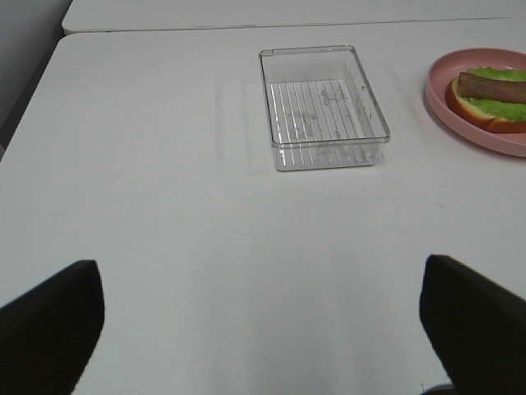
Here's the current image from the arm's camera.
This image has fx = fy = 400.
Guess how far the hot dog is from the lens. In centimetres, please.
The range from the camera to the hot dog is 52.0 centimetres.

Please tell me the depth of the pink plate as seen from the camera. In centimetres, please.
Along the camera's viewing axis, the pink plate is 58.9 centimetres out.

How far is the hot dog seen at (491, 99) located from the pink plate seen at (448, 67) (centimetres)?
The direct distance between the hot dog seen at (491, 99) and the pink plate seen at (448, 67) works out to 9.5 centimetres.

